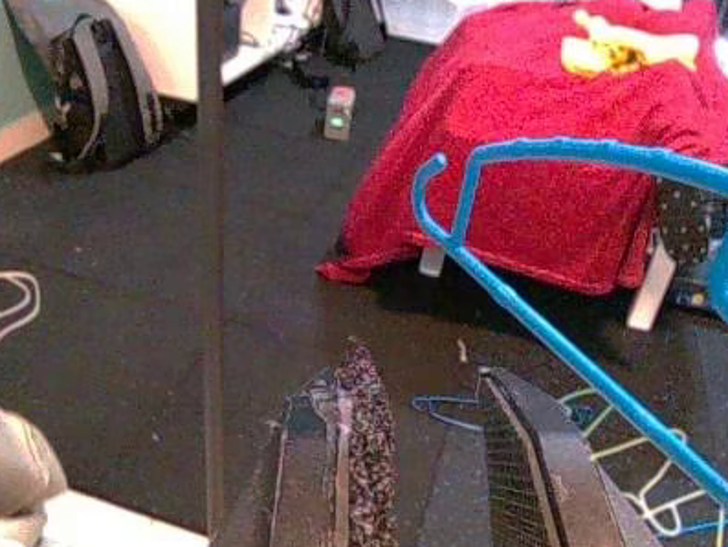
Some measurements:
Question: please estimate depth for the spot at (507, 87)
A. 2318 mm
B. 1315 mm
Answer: B

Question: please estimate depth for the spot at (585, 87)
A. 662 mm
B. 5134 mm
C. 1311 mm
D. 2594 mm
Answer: C

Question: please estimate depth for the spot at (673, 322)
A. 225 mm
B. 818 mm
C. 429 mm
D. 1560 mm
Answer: D

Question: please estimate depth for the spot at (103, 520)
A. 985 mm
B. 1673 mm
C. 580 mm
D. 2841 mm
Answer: A

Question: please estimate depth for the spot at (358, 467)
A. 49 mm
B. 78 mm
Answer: B

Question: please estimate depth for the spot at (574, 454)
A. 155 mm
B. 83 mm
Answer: B

